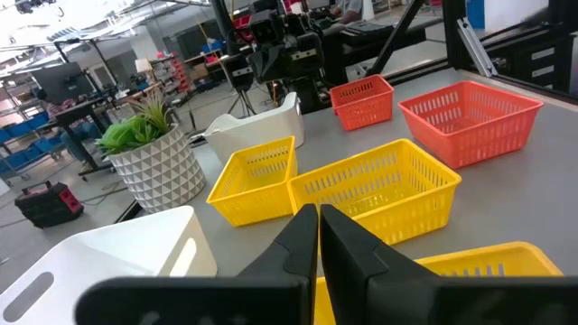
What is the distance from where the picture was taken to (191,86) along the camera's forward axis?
174.76 inches

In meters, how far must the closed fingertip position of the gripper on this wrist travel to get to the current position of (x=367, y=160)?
0.31

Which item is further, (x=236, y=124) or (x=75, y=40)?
(x=75, y=40)

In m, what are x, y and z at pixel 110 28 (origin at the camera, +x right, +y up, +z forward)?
(-2.644, 2.002, 4.231)

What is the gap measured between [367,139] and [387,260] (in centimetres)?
55.2

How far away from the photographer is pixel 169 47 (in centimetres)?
432.3

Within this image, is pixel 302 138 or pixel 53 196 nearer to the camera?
pixel 302 138

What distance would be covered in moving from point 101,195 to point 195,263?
3.36 metres

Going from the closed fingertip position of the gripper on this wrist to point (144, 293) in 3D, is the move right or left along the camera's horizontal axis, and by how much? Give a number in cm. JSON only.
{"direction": "left", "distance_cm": 2.8}

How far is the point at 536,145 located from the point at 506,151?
41 millimetres

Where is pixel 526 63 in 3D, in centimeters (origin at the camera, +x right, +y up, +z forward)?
(61.9, 26.8, 76.3)

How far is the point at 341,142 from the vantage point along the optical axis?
0.62 metres

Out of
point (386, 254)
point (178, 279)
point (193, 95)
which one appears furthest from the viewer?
point (193, 95)

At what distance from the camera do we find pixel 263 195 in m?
0.41

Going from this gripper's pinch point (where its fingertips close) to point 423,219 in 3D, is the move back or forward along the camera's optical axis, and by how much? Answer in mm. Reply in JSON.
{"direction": "forward", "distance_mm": 209}

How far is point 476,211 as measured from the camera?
0.34 metres

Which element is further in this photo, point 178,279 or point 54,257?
point 54,257

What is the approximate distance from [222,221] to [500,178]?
0.41 meters

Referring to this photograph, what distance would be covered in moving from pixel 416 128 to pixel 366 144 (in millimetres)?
109

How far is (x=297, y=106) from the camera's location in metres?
0.69

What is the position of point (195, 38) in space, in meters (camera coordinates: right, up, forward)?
(-1.410, 1.866, 4.275)

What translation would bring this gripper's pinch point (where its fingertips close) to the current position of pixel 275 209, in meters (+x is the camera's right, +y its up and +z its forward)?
(-0.033, -0.047, 0.324)

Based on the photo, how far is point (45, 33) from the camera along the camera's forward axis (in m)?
4.06

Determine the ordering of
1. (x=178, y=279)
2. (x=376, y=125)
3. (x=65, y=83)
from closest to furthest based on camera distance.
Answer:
(x=178, y=279) → (x=376, y=125) → (x=65, y=83)

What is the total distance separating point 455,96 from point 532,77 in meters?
0.45

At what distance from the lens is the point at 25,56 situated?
405.5 centimetres

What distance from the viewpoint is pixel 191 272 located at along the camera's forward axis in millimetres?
314
